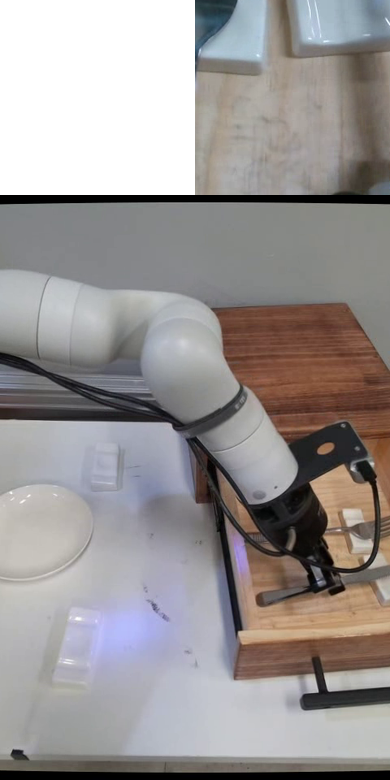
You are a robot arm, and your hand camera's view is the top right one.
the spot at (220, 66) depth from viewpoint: 8.9 inches.
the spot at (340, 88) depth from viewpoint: 9.3 inches.
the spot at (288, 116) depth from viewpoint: 9.1 inches.
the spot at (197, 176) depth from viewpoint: 8.7 inches.
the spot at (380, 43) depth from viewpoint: 9.2 inches.
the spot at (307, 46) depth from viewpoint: 9.0 inches.
